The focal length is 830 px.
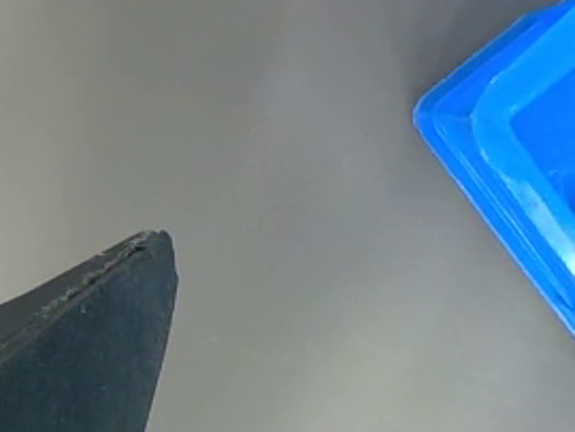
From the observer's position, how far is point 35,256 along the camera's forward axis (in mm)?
275

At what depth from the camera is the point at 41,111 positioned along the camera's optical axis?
26.8cm

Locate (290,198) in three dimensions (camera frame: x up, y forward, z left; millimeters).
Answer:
(6, 279, -2)

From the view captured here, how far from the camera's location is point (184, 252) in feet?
0.912

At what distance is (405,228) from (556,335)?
0.069m

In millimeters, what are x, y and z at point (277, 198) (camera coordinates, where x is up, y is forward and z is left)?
(6, 278, 3)

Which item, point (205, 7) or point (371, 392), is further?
point (371, 392)

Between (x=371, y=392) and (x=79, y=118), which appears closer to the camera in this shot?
(x=79, y=118)

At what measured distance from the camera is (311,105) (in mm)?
275

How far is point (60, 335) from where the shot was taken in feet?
0.360

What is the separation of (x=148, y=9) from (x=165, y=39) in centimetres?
1.1

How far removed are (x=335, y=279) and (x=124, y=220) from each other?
71 mm

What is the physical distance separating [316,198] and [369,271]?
0.031m

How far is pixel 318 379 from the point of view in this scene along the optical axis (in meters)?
0.288

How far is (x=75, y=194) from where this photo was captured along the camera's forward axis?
0.273 m

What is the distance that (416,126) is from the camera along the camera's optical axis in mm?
278

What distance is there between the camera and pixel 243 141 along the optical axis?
10.81 inches

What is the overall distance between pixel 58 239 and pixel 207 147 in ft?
0.177

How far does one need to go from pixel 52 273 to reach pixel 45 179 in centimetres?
3.0

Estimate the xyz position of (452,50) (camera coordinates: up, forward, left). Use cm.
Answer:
(5.7, 27.6, -5.6)
